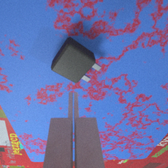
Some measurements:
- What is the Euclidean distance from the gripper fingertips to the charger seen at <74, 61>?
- The Euclidean distance from the gripper fingertips to the charger seen at <74, 61> is 4.9 cm.
